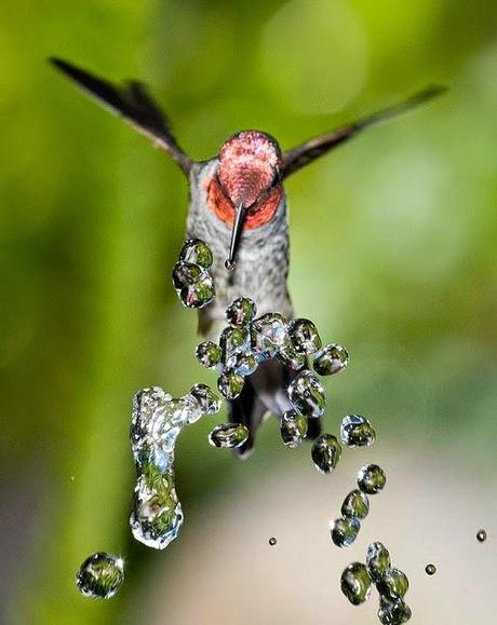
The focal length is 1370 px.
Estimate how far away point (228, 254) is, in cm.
35.4
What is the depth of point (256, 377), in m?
0.392
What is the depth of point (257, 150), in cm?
34.9
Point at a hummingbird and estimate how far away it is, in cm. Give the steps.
Pixel: (238, 220)
Endpoints: (137, 81), (309, 437)
Apparent size = sqrt((309 - 137)**2 + (437 - 81)**2) = 395 px
Real size ~ 10.5 cm
Depth = focal length * real size / apparent size = 1370 * 10.5 / 395 = 36.4 cm
